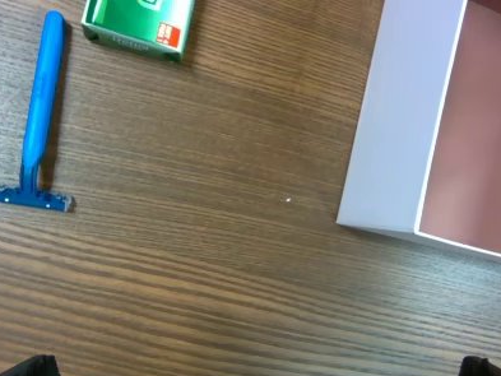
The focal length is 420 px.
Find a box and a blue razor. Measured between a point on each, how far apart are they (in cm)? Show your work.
Box: pixel (144, 26), depth ≈ 23.2 cm
Blue razor: pixel (27, 196), depth ≈ 23.9 cm
Offset across the image ≈ 11.9 cm
Depth offset = 23.9 - 23.2 = 0.7 cm
Distance = √(offset across the image² + depth offset²) = √(11.9² + 0.7²) = 11.9 cm
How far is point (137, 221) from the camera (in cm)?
26.3
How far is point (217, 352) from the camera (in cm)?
28.1
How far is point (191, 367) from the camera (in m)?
0.28
